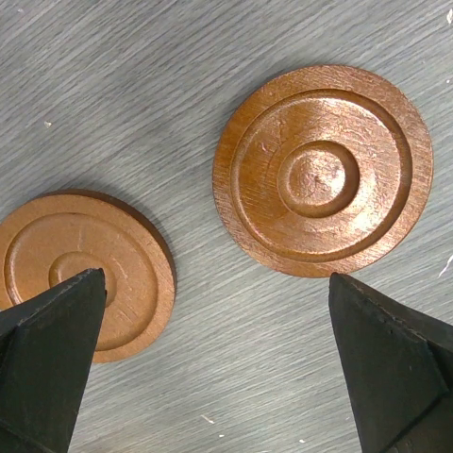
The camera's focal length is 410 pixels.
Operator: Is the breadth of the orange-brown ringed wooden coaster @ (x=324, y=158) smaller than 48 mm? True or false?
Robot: false
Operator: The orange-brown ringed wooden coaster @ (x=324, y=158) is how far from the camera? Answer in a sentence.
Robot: From the viewpoint of this photo, the orange-brown ringed wooden coaster @ (x=324, y=158) is 205 mm away.
